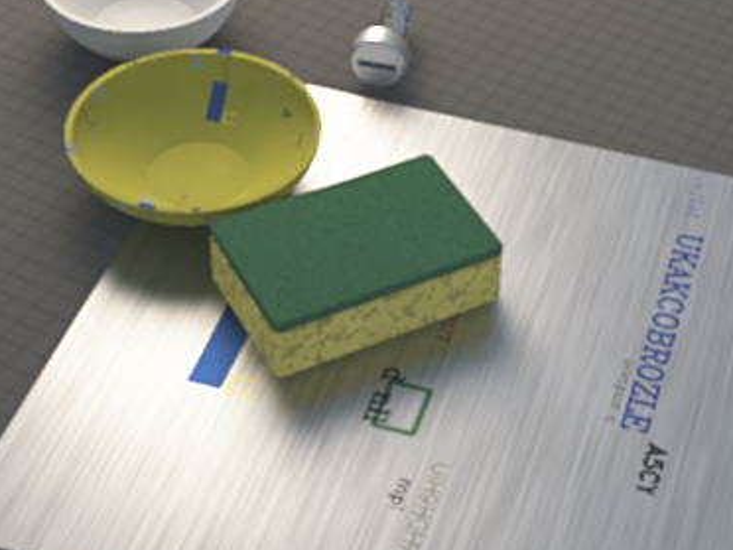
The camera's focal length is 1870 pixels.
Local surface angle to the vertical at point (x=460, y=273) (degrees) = 2
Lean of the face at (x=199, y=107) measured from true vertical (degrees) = 57
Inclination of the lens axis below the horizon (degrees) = 44
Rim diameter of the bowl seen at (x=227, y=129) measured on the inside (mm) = 117
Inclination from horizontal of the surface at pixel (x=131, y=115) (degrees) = 38
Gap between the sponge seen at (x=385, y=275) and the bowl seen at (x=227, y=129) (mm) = 5
